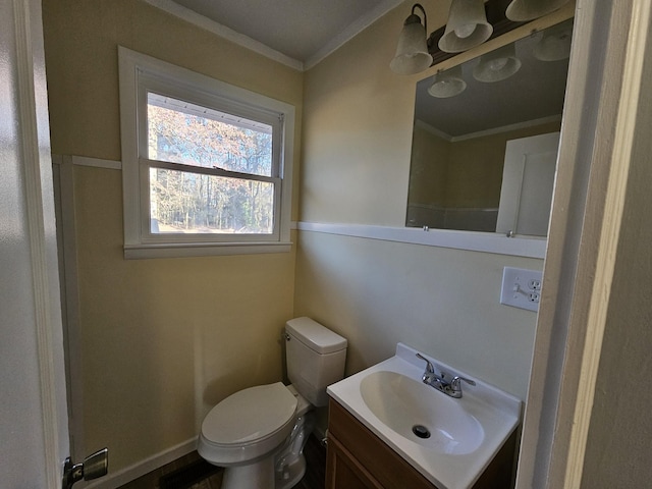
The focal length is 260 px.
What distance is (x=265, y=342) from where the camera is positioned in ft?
5.84

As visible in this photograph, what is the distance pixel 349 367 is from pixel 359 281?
49 cm

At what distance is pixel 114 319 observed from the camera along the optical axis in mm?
1276

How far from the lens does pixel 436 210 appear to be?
110cm

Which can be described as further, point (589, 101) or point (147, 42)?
point (147, 42)

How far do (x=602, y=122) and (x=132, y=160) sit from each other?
5.21 ft

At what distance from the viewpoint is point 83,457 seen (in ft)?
4.11

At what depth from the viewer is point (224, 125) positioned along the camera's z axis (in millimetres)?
1565

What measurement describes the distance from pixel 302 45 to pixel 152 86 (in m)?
0.85

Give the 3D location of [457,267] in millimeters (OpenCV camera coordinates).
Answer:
(512, 89, 1023)

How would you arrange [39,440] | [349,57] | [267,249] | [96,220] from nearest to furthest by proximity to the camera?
[39,440] < [96,220] < [349,57] < [267,249]

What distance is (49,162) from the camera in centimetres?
45

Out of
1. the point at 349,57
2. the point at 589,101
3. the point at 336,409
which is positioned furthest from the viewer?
the point at 349,57

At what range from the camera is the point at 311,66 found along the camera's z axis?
168 cm

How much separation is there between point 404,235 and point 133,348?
1.46 m

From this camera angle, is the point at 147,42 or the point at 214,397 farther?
the point at 214,397

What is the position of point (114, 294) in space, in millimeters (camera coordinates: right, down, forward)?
(-1015, 242, 1268)

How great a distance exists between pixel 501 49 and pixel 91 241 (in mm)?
1802

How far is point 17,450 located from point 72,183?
1.16 m

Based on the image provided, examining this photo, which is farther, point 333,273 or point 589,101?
point 333,273

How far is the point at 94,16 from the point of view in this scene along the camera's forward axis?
1.12m

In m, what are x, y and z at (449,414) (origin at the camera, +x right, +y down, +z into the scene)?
(0.45, 0.62, 0.97)

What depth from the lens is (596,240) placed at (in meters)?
0.32
